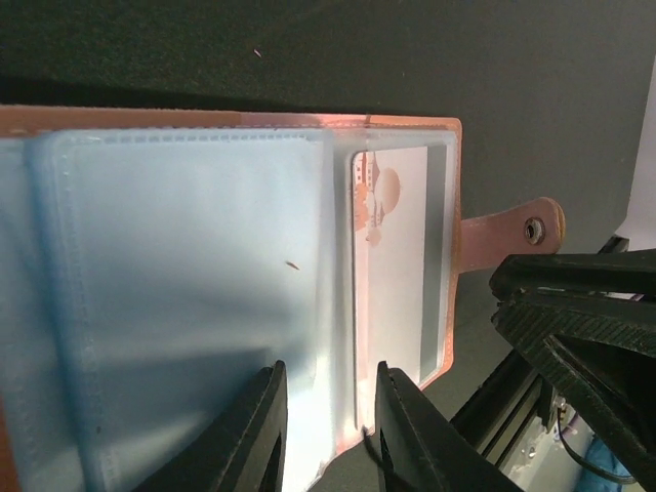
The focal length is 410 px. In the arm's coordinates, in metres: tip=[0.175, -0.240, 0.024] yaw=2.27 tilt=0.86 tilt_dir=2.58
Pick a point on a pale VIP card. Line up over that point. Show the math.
Pale VIP card: pixel (387, 176)
Spot straight below the gripper: (308, 377)
Error right in the picture ≈ 0.033 m
Error up in the picture ≈ 0.048 m
Picture right, in the arm's axes = (cos(yaw), sin(yaw)) = (cos(2.27), sin(2.27)) = (-0.644, 0.765)
Picture up, in the arm's axes = (-sin(yaw), cos(yaw)) = (-0.765, -0.644)
Move = error right · picture right + error up · picture up = 0.033 · (-0.644, 0.765) + 0.048 · (-0.765, -0.644) = (-0.058, -0.006) m
Target = tip + move = (0.175, -0.240) + (-0.058, -0.006) = (0.117, -0.246) m
Distance to move = √((-0.058)² + (-0.006)²) = 0.058 m
Already lined up (within 0.02 m)? 0.058 ≥ 0.02, so no
